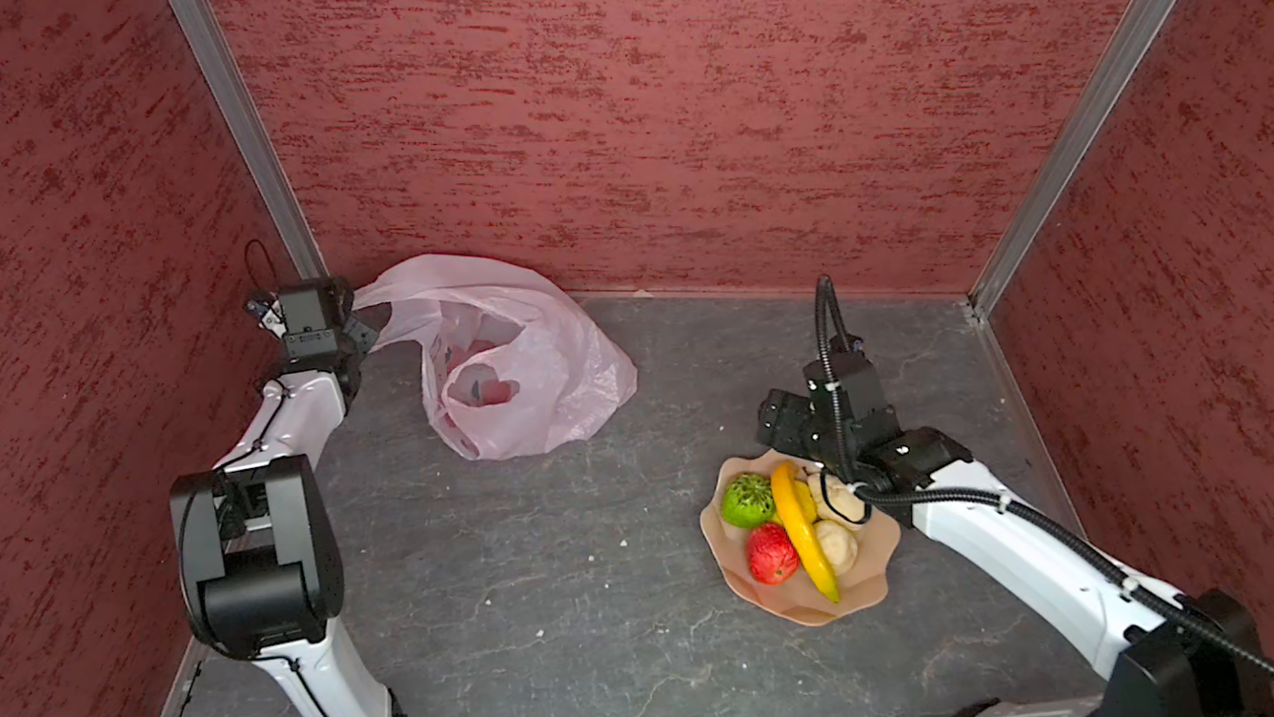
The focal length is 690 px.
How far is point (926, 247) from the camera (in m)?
1.190
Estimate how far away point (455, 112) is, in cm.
99.0
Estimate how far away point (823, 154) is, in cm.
104.4
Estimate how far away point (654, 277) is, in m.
1.248
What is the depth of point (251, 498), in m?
0.525
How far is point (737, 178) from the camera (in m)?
1.075
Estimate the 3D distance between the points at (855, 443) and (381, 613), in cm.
62.5
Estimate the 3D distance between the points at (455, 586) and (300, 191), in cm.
67.3
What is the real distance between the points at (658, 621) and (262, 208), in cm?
86.0
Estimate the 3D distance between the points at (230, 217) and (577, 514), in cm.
64.9
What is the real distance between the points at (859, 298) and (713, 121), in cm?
45.2
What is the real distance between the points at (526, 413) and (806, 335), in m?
0.528
